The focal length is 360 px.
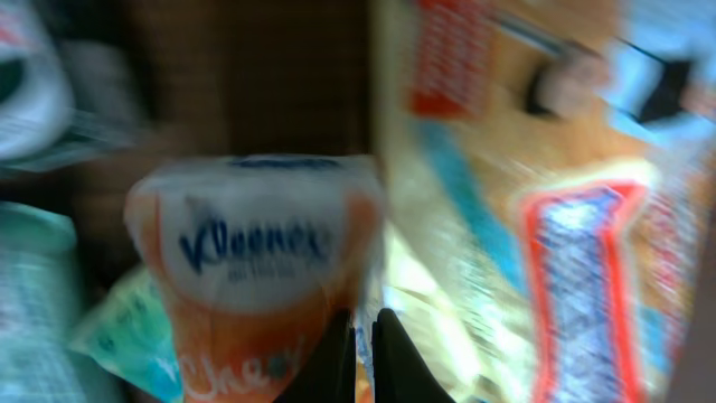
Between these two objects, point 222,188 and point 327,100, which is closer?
point 222,188

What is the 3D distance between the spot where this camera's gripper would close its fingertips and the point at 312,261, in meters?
0.022

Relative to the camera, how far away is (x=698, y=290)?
162 mm

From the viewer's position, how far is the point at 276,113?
4.75 inches

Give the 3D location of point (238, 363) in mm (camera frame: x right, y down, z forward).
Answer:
(-32, 42, 94)

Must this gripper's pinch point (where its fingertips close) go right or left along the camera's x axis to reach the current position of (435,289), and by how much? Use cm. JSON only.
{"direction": "right", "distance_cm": 2.4}

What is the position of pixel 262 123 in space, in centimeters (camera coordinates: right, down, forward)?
(-3.3, -2.6, 12.1)

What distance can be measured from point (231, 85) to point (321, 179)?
48 millimetres

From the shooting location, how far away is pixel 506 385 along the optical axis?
0.377 ft

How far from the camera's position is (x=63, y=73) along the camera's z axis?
86 millimetres

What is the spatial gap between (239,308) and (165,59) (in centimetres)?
8.0

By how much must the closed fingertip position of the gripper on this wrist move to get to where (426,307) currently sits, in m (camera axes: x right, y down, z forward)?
(0.023, 0.000, 0.023)

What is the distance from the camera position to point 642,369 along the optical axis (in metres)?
0.126

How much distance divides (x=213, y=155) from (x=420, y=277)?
0.079m

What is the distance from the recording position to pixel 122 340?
10.9cm

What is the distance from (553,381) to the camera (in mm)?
119

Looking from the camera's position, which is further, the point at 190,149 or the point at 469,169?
the point at 190,149

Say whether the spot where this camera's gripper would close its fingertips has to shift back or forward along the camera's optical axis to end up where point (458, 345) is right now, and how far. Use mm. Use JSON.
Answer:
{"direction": "forward", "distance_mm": 22}

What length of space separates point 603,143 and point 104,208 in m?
0.157

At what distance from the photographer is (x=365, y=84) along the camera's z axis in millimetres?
121

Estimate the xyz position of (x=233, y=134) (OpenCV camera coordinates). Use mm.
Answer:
(-42, -22, 121)

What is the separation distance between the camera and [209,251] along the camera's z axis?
0.307 feet

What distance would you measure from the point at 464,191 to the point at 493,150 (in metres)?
0.013

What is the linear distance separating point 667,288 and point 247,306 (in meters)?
0.140

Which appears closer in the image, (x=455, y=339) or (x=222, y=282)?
(x=222, y=282)
